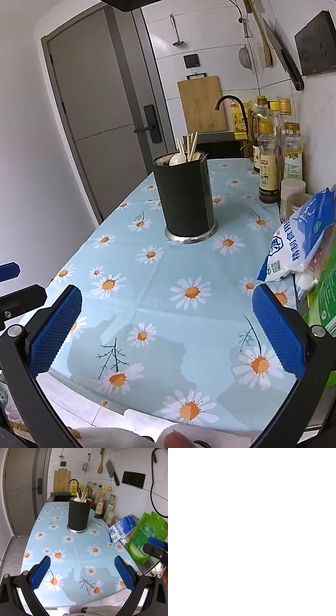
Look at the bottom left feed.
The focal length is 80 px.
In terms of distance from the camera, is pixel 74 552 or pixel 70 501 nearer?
pixel 74 552

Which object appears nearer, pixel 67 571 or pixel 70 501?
pixel 67 571

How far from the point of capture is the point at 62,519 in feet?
1.665

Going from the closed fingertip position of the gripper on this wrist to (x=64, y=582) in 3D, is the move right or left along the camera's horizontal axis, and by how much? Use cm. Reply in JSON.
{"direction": "left", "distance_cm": 6.0}

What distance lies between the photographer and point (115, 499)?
0.514 m

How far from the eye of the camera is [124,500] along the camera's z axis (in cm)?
43.4

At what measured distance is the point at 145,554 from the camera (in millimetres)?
267

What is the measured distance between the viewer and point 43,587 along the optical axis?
17.7 centimetres

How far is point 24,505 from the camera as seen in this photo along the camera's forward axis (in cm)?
109.6

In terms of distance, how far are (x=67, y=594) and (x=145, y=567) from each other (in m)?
0.366

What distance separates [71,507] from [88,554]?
0.224m

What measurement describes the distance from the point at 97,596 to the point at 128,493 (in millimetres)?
521

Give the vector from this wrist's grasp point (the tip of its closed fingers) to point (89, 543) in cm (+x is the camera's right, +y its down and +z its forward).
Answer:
(2.5, 1.5, 23.7)

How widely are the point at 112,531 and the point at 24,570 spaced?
450 millimetres

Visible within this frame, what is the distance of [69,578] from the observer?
21.9 centimetres

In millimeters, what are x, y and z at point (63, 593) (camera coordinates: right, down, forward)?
(-60, 179, 174)

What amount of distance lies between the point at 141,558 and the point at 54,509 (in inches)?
27.66

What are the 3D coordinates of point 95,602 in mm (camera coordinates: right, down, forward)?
(34, 204, 164)

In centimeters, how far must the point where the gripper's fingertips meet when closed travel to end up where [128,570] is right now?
7.8

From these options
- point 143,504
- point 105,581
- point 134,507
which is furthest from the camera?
point 134,507

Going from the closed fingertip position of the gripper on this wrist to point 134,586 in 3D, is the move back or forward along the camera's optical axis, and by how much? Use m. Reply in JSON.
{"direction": "back", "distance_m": 0.076}

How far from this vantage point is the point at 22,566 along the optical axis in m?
0.209

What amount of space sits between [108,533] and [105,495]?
284mm

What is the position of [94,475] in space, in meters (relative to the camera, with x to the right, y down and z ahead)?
(0.128, -0.669, 0.766)

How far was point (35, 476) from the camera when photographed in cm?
87.5

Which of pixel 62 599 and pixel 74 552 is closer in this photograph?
pixel 62 599

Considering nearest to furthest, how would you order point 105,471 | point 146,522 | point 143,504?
point 146,522 → point 143,504 → point 105,471
